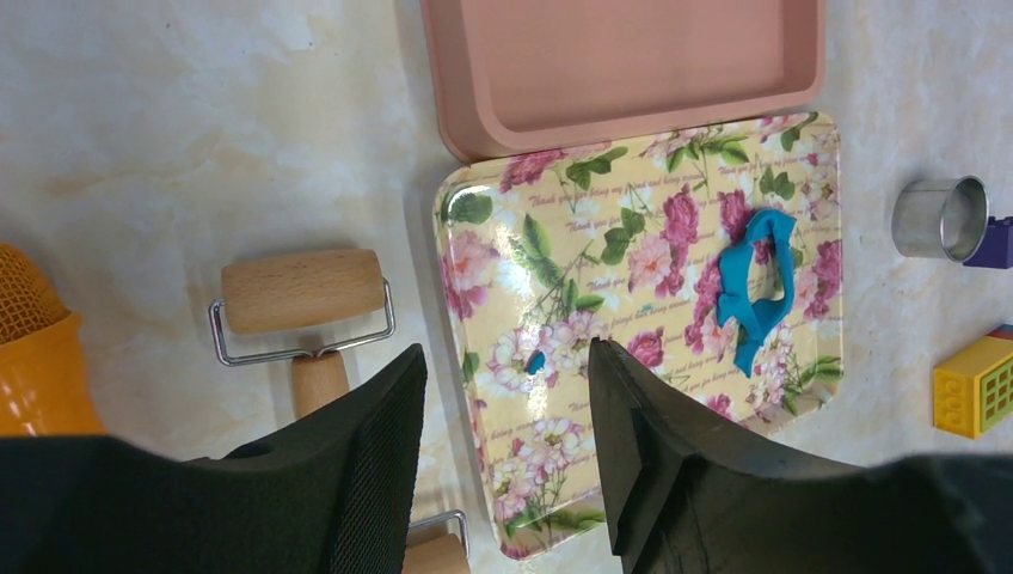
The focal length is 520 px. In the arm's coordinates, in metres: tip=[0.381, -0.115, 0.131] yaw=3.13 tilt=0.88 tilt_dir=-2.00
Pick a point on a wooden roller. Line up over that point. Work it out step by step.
Wooden roller: at (304, 289)
Going straight down, the gripper lands at: (412, 309)
Offset right in the image ≈ -0.050 m
Offset up in the image ≈ 0.013 m
Image right, in the arm's axes = (cos(yaw), sin(yaw)) = (cos(3.13), sin(3.13)) = (-1.000, 0.012)
Image up, in the arm's axes = (-sin(yaw), cos(yaw)) = (-0.012, -1.000)
Move = offset right · image right + offset up · image up = -0.050 · (-1.000, 0.012) + 0.013 · (-0.012, -1.000) = (0.050, -0.014) m
New position = tip + move = (0.381, -0.115) + (0.050, -0.014) = (0.431, -0.129) m
Distance to move = √(0.050² + (-0.014)²) = 0.052 m
Lined up before moving (within 0.02 m)? 0.052 ≥ 0.02, so no
